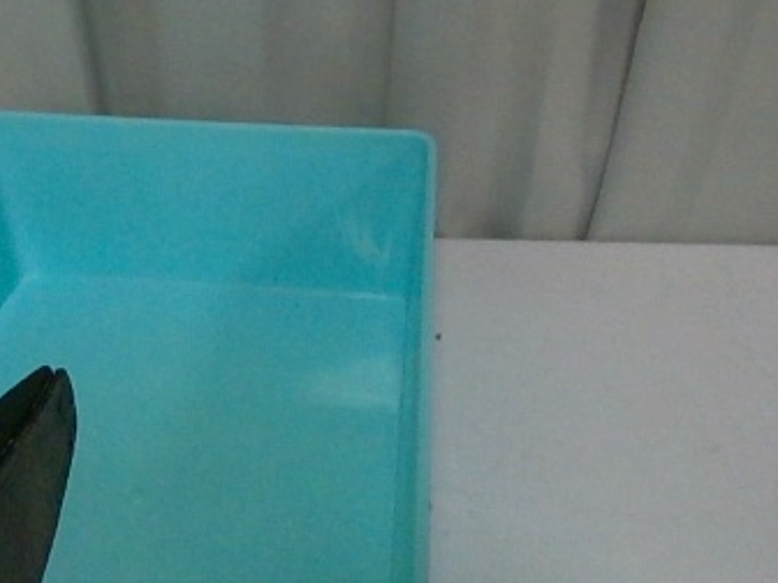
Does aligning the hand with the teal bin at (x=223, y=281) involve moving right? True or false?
False
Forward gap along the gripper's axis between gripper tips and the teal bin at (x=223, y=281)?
34.5 cm
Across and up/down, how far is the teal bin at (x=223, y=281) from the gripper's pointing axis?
Left: 7.9 cm, then down: 24.0 cm
